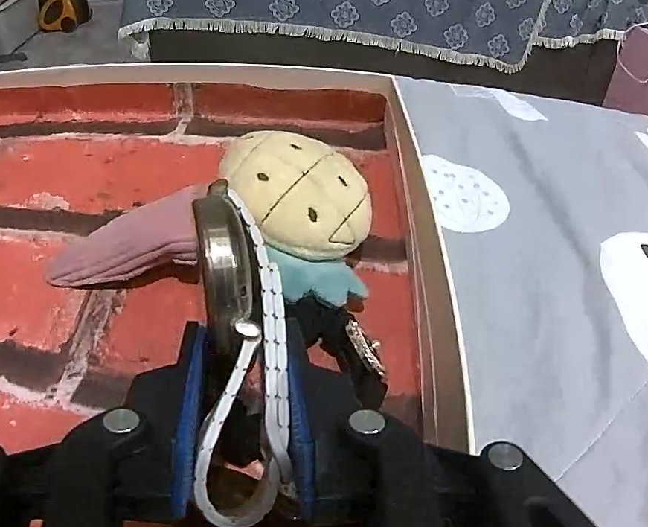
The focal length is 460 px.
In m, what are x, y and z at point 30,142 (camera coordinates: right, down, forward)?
(-0.174, -0.071, 0.228)

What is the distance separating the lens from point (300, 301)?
0.149 meters

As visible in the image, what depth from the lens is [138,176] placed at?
214mm

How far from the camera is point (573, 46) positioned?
4.235 ft

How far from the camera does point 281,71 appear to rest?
240mm

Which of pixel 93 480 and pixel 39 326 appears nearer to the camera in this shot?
pixel 93 480

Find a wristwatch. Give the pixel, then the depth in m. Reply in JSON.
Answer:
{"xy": [226, 254], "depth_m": 0.112}

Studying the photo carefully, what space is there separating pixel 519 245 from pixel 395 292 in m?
0.071

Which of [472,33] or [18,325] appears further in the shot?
[472,33]

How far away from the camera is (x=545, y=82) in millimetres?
1396

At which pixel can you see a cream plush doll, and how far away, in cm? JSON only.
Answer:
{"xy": [297, 193], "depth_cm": 15.6}

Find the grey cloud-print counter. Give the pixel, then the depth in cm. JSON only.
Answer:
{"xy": [570, 417], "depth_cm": 14.5}

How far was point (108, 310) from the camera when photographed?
0.159 meters

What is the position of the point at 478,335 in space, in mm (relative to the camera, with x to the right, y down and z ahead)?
(60, 28, 169)

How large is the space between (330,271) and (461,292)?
0.060m

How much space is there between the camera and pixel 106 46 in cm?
212.5

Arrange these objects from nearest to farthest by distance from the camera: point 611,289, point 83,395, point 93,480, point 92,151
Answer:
point 93,480 < point 83,395 < point 611,289 < point 92,151

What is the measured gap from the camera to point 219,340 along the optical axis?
4.00 inches

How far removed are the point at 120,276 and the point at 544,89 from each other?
1.645 meters
